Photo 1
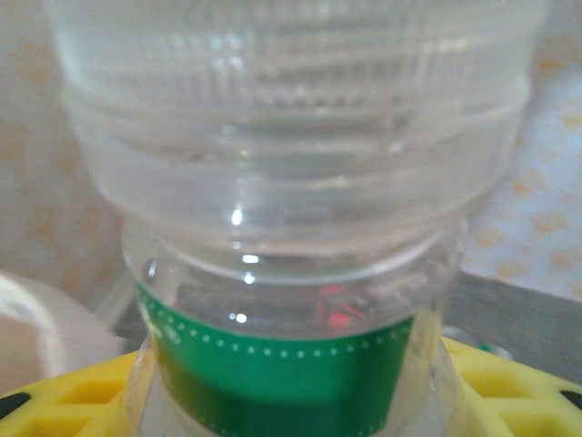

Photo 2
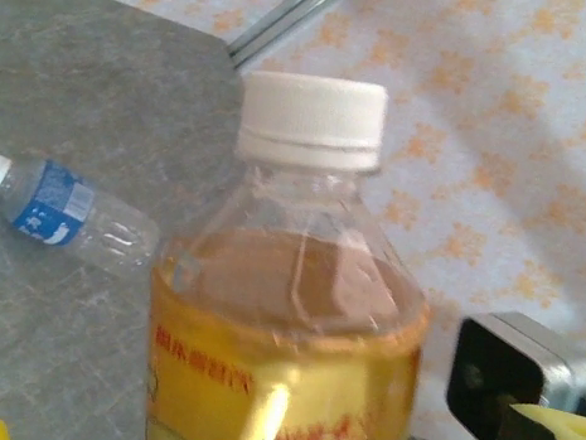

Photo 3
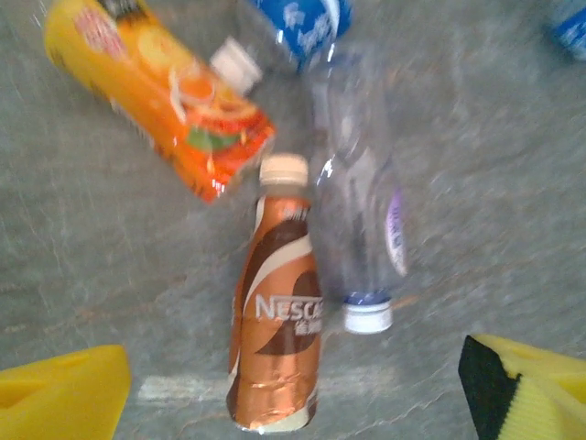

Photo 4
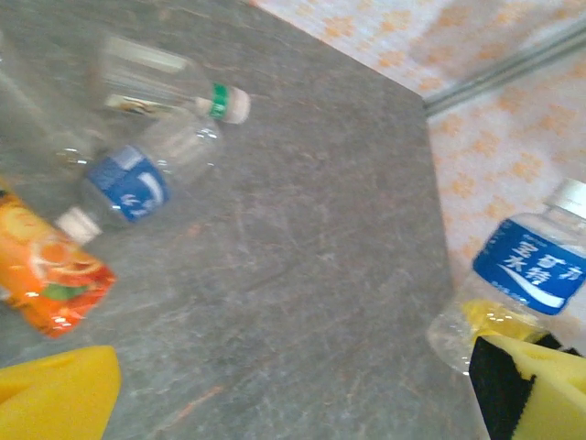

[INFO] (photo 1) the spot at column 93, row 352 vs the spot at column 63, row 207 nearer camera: spot at column 93, row 352
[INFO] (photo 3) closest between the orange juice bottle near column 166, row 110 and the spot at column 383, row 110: orange juice bottle near column 166, row 110
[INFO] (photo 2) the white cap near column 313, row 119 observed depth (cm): 10.5
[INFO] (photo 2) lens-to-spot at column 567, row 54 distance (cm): 59.7
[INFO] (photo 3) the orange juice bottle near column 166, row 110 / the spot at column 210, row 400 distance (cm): 19.7
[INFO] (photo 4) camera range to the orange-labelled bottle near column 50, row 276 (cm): 25.1
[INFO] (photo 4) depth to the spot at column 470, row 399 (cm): 67.9
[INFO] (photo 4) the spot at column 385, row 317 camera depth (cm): 56.9
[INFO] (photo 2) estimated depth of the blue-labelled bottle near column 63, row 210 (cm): 38.6
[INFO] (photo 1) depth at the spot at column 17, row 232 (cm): 43.9
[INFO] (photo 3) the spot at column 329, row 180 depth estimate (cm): 23.5
